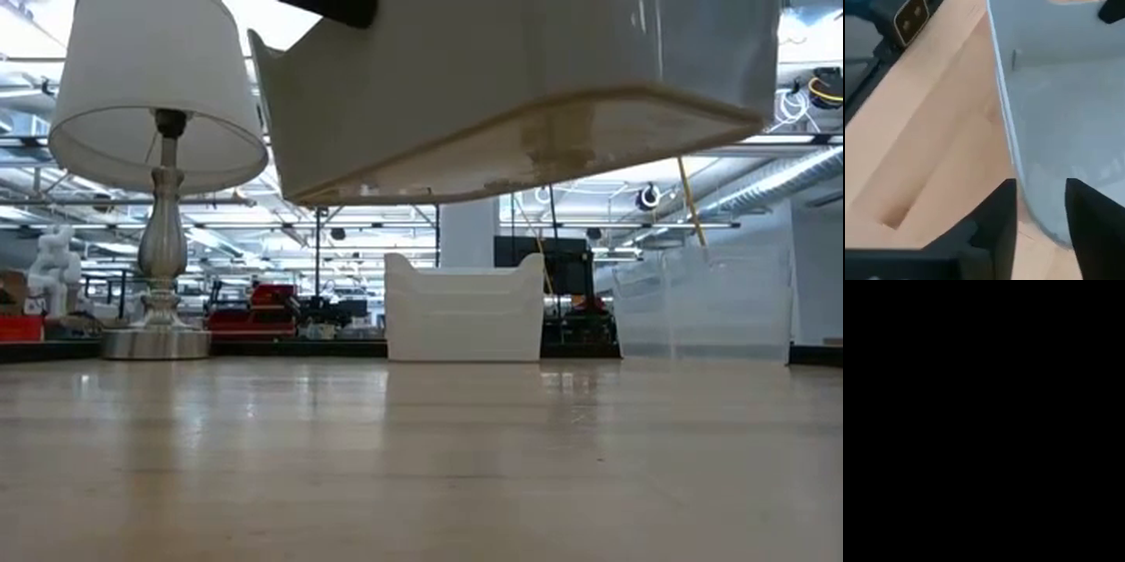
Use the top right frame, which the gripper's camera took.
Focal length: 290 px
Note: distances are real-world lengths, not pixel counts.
Query: How much distance lies between pixel column 1107, row 132 and pixel column 973, row 120, point to point? No need to be exact. Answer in a sentence.
Result: Pixel column 1107, row 132 and pixel column 973, row 120 are 135 millimetres apart.
Query: Need depth of pixel column 973, row 120 from the camera. No need to be exact. Answer in a sentence.
Result: Pixel column 973, row 120 is at a depth of 293 millimetres.
Query: Tell me the distance from the camera to pixel column 926, row 24. No need to be exact. Answer in a sentence.
Result: From where the picture was taken, pixel column 926, row 24 is about 313 millimetres away.
Query: Is pixel column 1077, row 25 less than 100 millimetres out from the lens? Yes or no?
Result: no
Query: Pixel column 1090, row 258 is how far from the camera? No need to be exact. Answer in a sentence.
Result: The camera is separated from pixel column 1090, row 258 by 78 millimetres.
